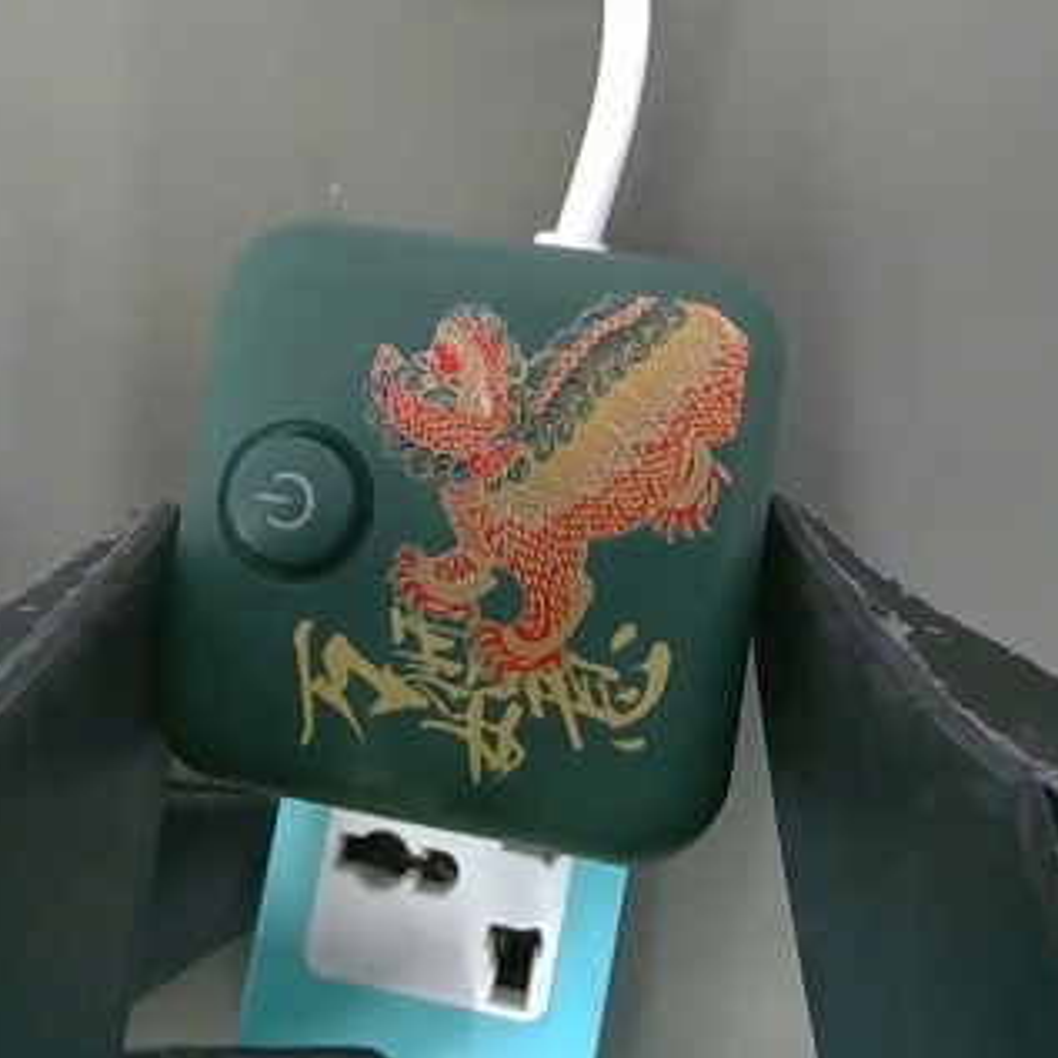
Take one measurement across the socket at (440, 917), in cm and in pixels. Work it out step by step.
Real size ≈ 3.5 cm
Edge pixels: (314, 892), (559, 941)
Size in the image = √((559 − 314)² + (941 − 892)²) = 250 px
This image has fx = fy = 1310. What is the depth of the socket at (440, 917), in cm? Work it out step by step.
Depth = focal length × real size ÷ size in the image = 1310 × 3.5 ÷ 250 = 18.3 cm
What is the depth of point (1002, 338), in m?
0.201
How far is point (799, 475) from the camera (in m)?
0.206
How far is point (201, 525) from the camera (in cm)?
12.6
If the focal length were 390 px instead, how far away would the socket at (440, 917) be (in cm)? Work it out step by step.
Depth = focal length × real size ÷ size in the image = 390 × 3.5 ÷ 250 = 5.5 cm
